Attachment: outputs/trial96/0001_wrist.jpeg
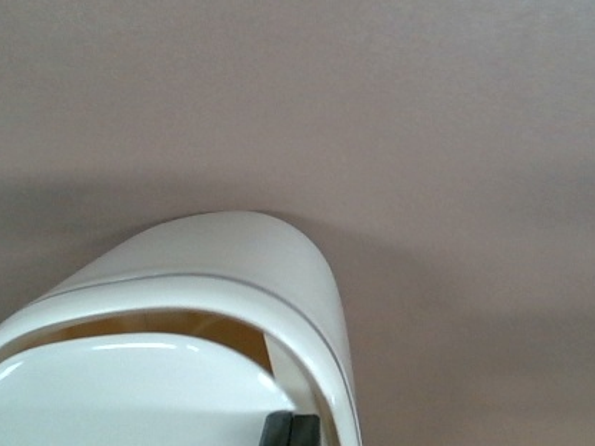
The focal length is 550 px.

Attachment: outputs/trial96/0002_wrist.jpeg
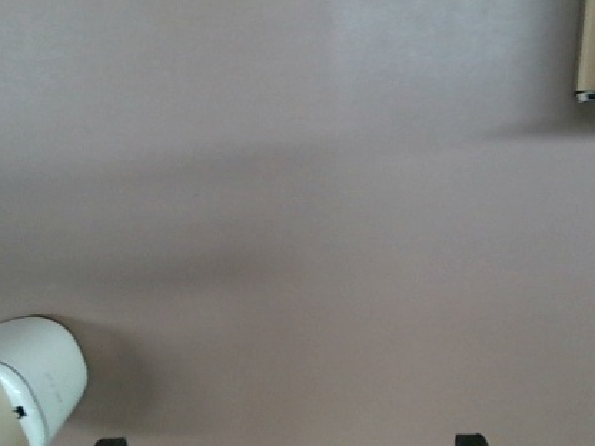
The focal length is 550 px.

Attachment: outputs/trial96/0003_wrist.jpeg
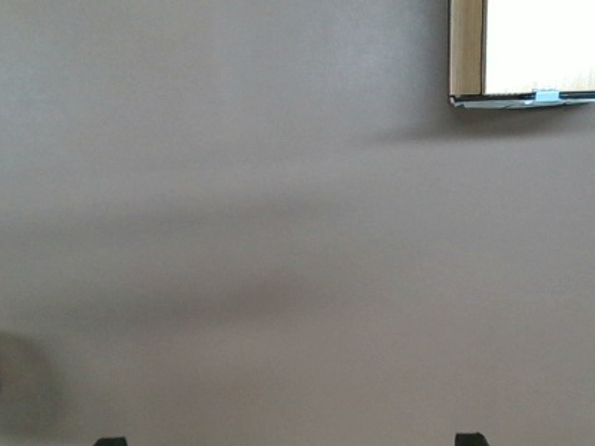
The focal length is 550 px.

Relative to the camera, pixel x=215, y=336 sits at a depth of 67.6 centimeters.
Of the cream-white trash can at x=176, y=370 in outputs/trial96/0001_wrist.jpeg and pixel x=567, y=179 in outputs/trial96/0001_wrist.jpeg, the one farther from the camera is pixel x=567, y=179 in outputs/trial96/0001_wrist.jpeg.
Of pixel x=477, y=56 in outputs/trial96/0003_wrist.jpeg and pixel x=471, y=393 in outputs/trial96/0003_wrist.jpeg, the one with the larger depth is pixel x=471, y=393 in outputs/trial96/0003_wrist.jpeg.
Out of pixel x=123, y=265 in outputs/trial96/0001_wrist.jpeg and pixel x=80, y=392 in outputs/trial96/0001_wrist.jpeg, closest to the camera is pixel x=80, y=392 in outputs/trial96/0001_wrist.jpeg.
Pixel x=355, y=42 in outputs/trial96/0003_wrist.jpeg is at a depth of 59.8 centimeters.
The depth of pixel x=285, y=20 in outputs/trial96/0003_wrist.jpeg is 59.9 centimeters.
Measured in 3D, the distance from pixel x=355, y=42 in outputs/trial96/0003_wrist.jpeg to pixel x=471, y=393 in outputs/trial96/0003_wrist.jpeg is 44.3 centimeters.
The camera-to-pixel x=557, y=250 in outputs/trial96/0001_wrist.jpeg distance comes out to 28.4 centimeters.
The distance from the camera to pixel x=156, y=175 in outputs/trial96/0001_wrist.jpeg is 28.5 centimeters.
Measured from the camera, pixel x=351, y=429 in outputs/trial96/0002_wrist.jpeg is 68.7 centimeters away.
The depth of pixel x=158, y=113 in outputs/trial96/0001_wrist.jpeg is 27.8 centimeters.
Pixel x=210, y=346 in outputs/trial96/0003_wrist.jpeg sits 67.9 centimeters from the camera.
